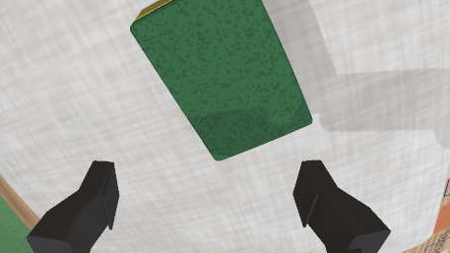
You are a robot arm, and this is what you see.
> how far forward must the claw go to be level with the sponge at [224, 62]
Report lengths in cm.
It's 2.8 centimetres.
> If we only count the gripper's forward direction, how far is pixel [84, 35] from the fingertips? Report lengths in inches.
About 2.3 inches.
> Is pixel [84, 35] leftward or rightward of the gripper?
The answer is left.
